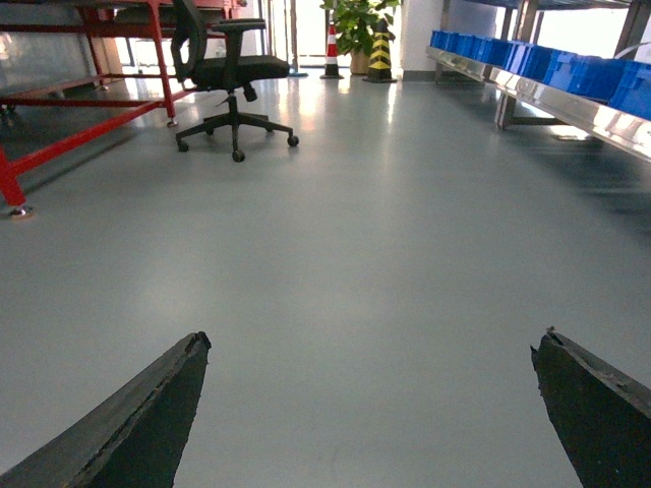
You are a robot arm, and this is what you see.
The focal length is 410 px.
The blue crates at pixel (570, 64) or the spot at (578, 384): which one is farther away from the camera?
the blue crates at pixel (570, 64)
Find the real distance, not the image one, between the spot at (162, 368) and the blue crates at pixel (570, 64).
203.1 cm
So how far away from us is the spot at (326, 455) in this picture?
70.5 cm
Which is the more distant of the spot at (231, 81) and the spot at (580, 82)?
the spot at (231, 81)
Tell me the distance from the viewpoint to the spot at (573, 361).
8.3 cm
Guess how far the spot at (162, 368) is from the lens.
8.5 cm
